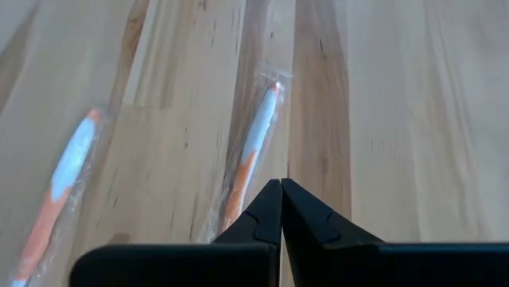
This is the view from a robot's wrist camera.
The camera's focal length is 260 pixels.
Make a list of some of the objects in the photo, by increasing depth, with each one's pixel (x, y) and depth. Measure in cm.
orange and white toothbrush: [73, 158], 18.3 cm
orange and white toothbrush: [266, 115], 19.1 cm

